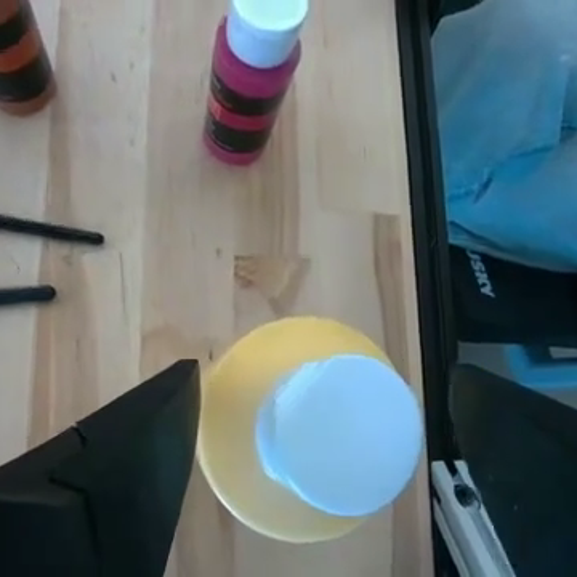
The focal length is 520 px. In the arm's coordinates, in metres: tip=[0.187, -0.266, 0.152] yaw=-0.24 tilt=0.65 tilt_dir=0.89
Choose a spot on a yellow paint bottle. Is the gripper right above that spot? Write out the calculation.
Yellow paint bottle: at (316, 423)
Going straight down, the gripper lands at: (328, 383)
Offset right in the picture ≈ -0.011 m
Offset up in the picture ≈ -0.008 m
Picture right, in the arm's axes = (cos(yaw), sin(yaw)) = (cos(-0.24), sin(-0.24)) = (0.971, -0.238)
Picture up, in the arm's axes = (-sin(yaw), cos(yaw)) = (0.238, 0.971)
Move = offset right · picture right + offset up · picture up = -0.011 · (0.971, -0.238) + (-0.008) · (0.238, 0.971) = (-0.013, -0.005) m
Goal = tip + move = (0.187, -0.266) + (-0.013, -0.005) = (0.174, -0.271) m
Length of the move = √((-0.013)² + (-0.005)²) = 0.014 m
Lined up (within 0.02 m)? 0.014 < 0.02, so yes
